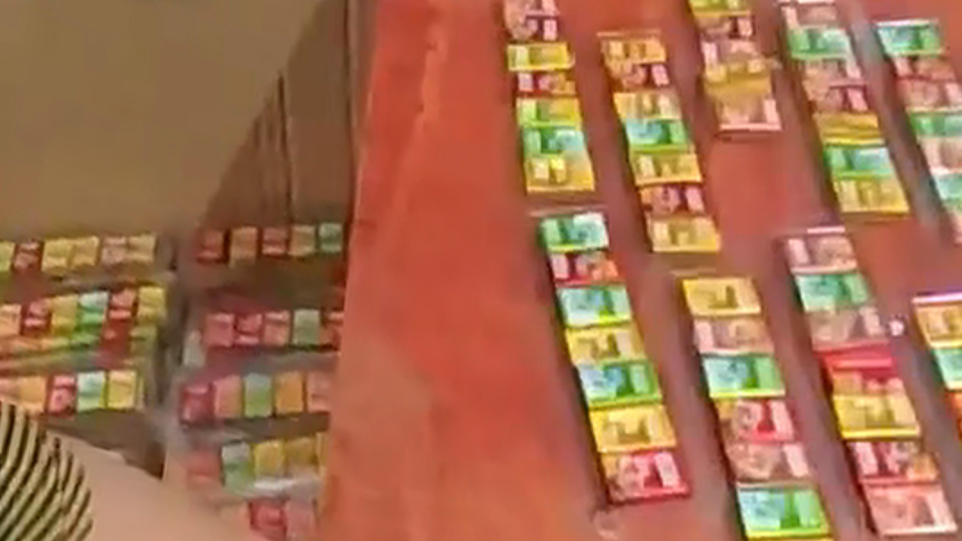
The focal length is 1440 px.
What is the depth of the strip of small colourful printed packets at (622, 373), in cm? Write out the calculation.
Edge pixels: (569, 210), (652, 500)
Actual size ~ 10.3 cm
Apparent size = sqrt((652 - 569)**2 + (500 - 210)**2) = 302 px
Distance from the camera = focal length * actual size / apparent size = 1440 * 10.3 / 302 = 49.1 cm
